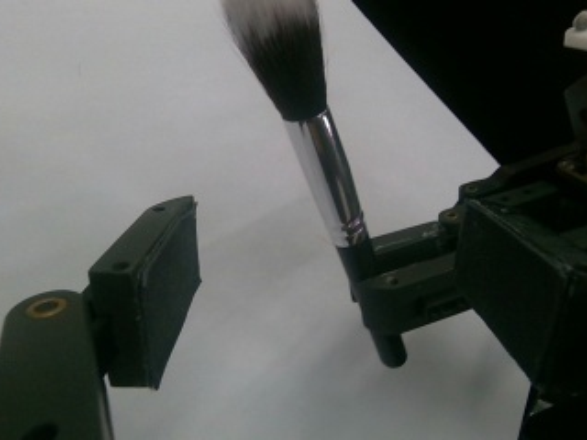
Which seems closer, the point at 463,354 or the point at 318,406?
the point at 318,406

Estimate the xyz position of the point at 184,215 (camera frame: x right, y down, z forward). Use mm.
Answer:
(-26, -1, 95)

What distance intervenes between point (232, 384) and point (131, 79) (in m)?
0.180

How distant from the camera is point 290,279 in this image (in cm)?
22.0

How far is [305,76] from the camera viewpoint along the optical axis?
0.098 m

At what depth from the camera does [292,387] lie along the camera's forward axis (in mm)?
187

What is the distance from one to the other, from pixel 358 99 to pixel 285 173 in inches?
5.97

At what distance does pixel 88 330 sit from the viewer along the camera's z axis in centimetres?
6.1

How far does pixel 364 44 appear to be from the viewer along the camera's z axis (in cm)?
45.2

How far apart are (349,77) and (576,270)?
0.350m

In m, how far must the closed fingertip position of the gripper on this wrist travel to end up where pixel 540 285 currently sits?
0.054

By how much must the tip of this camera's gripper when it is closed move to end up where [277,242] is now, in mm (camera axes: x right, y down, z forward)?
(-17, 6, 116)

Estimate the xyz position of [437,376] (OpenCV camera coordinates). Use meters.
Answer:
(0.088, 0.096, 0.243)

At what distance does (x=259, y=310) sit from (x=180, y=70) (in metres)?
0.167

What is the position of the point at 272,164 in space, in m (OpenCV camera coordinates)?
(-0.014, -0.037, 0.262)

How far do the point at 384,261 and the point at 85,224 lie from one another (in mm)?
129

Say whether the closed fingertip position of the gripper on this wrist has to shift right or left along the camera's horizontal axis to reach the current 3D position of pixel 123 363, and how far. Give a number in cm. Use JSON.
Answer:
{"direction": "left", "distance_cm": 3.9}

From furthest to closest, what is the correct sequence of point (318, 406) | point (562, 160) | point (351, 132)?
point (351, 132), point (318, 406), point (562, 160)

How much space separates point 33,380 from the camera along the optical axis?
50mm

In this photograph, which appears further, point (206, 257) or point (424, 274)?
point (206, 257)

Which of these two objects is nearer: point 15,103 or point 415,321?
point 415,321

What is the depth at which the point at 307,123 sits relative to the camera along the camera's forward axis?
10.5 centimetres

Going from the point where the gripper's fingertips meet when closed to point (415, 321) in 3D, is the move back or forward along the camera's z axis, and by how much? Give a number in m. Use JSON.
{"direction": "forward", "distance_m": 0.025}

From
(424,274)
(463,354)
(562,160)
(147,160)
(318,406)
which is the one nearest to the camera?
(424,274)

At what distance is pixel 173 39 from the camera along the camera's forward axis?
10.83 inches

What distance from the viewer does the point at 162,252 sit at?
7.9 cm
